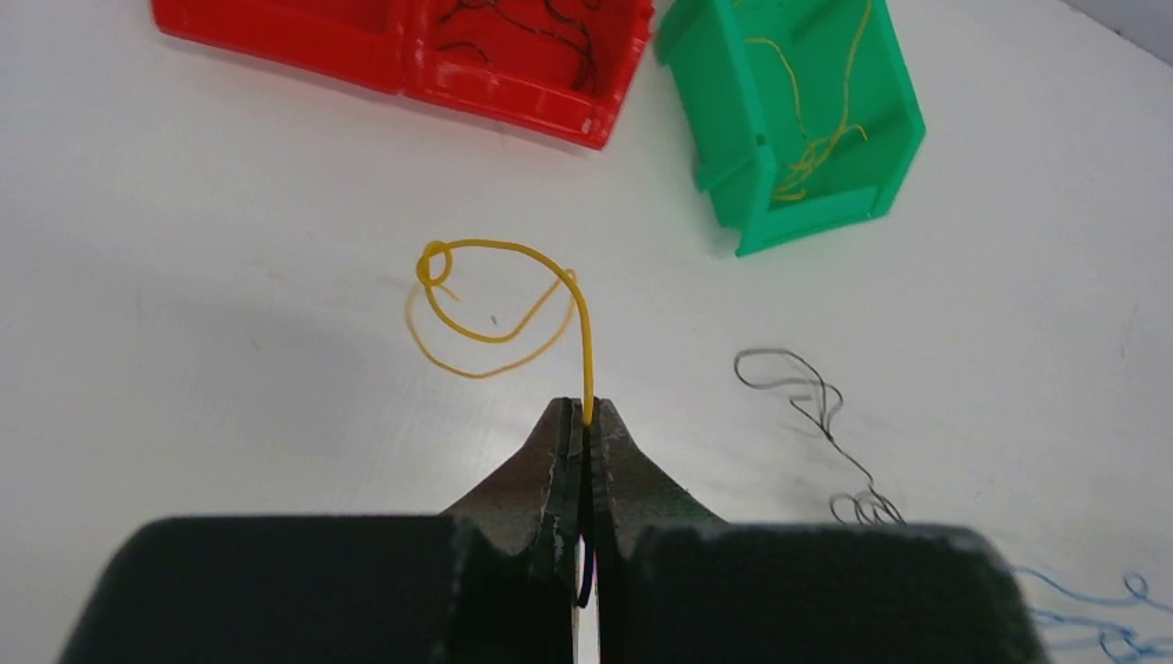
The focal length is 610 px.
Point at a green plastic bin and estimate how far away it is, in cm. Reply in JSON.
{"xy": [735, 83], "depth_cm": 33.7}
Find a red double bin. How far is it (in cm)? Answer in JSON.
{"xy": [397, 42], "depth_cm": 31.4}
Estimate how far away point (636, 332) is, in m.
0.387
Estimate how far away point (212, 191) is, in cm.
33.3
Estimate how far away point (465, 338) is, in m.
0.359
